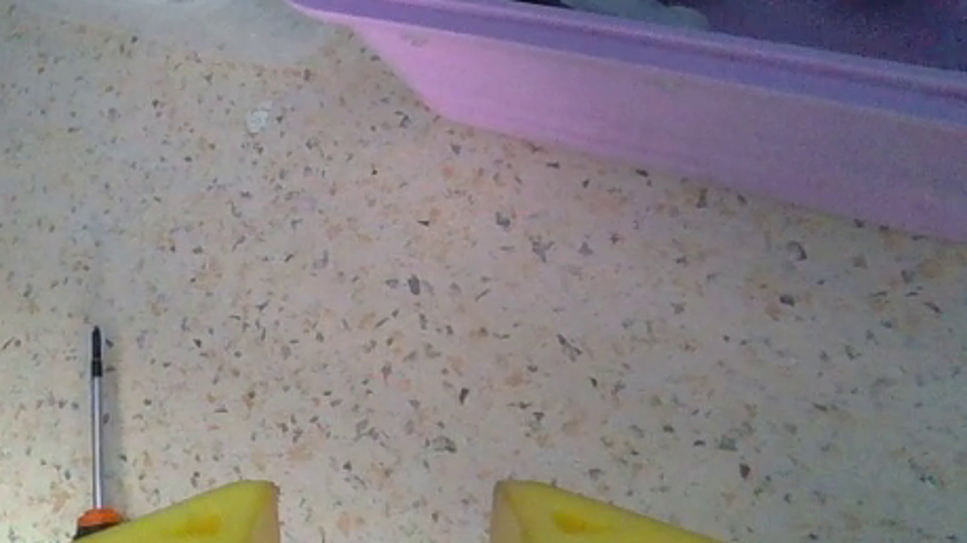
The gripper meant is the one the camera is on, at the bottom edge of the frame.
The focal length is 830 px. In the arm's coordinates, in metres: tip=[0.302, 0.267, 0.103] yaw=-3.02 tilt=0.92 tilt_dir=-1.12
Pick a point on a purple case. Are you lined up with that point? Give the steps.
Purple case: at (643, 116)
Going straight down, the gripper lands at: (557, 540)
Offset right in the image ≈ 0.032 m
Offset up in the image ≈ 0.070 m
Image right, in the arm's axes = (cos(yaw), sin(yaw)) = (cos(-3.02), sin(-3.02)) = (-0.993, -0.121)
Image up, in the arm's axes = (-sin(yaw), cos(yaw)) = (0.121, -0.993)
Move = offset right × image right + offset up × image up = 0.032 × (-0.993, -0.121) + 0.070 × (0.121, -0.993) = (-0.023, -0.073) m
Target = tip + move = (0.302, 0.267) + (-0.023, -0.073) = (0.279, 0.194) m
Distance to move = √((-0.023)² + (-0.073)²) = 0.077 m
Lined up (within 0.02 m)? 0.077 ≥ 0.02, so no
